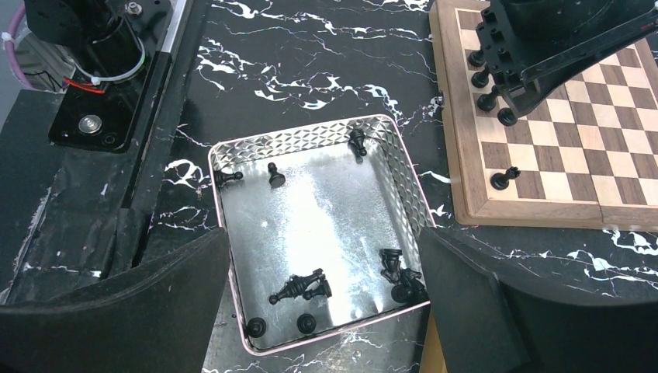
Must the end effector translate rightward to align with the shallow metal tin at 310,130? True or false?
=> False.
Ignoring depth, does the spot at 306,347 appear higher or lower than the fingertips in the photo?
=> Lower.
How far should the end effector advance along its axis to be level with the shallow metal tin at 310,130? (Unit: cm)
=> 16.1 centimeters.
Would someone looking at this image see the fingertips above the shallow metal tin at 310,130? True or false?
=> False.
